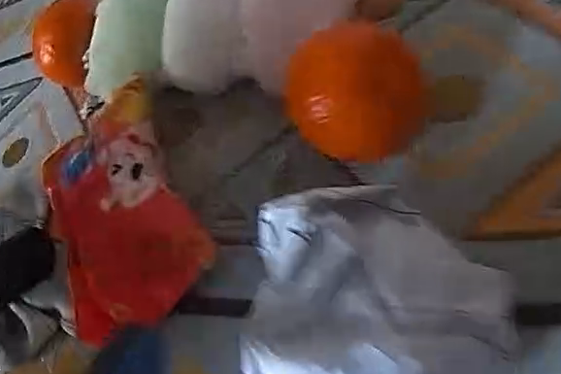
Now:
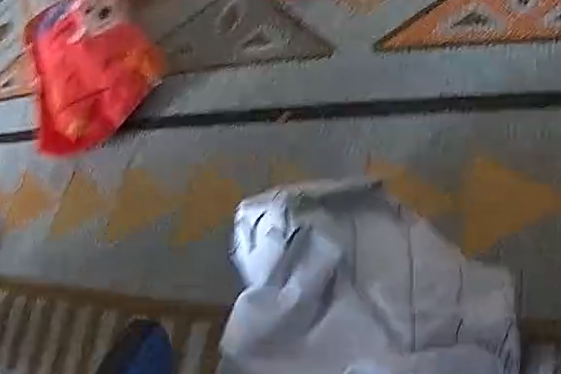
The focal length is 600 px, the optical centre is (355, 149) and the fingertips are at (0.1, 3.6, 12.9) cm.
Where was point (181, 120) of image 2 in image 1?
[234, 308]
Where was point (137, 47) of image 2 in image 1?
[179, 224]
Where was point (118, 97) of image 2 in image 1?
[162, 283]
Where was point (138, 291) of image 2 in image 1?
out of view
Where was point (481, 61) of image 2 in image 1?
out of view
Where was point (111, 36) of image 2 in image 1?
[148, 210]
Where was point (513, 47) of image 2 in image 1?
out of view
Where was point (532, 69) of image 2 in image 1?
out of view
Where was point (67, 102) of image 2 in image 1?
[103, 278]
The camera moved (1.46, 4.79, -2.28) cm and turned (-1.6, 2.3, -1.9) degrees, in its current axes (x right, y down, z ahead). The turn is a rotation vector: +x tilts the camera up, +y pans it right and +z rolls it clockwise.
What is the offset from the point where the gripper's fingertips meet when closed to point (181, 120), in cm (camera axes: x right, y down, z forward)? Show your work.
In image 1: (234, 308)
Lens distortion: small
Corrected for the turn = (234, 308) rotated by (1.6, -2.3, 1.9) degrees = (205, 287)
Parallax in y = 287 − 120 = 167 px
Pixels from centre = 287 − 149 = 138 px
Depth = (focal length × move down − pixels from centre × move ahead) / parallax = (600 × 4.79 − 138 × (-2.28)) / 167 = (2874 − (-314.64)) / 167 = 3188.64 / 167 = 19.1 cm
Right of the camera ≈ -5.7 cm
Down from the camera ≈ -0.9 cm
From the fingertips = (right, down, depth) − fingertips = (-5.7, -0.9, 19.1) − (0.1, 3.6, 12.9) = (-5.8, -4.5, 6.2) cm
Between the fingers? no
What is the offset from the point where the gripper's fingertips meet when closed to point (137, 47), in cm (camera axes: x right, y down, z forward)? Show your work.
In image 1: (179, 224)
Lens distortion: noticeable, but triangulation still works here
Corrected for the turn = (179, 224) rotated by (1.6, -2.3, 1.9) degrees = (151, 202)
Parallax in y = 202 − 47 = 155 px
Pixels from centre = 202 − 149 = 53 px
Depth = (focal length × move down − pixels from centre × move ahead) / parallax = (600 × 4.79 − 53 × (-2.28)) / 155 = (2874 − (-120.84)) / 155 = 2994.84 / 155 = 19.3 cm
Right of the camera ≈ -7.4 cm
Down from the camera ≈ -3.5 cm
From the fingertips = (right, down, depth) − fingertips = (-7.4, -3.5, 19.3) − (0.1, 3.6, 12.9) = (-7.5, -7.1, 6.4) cm
Between the fingers? no
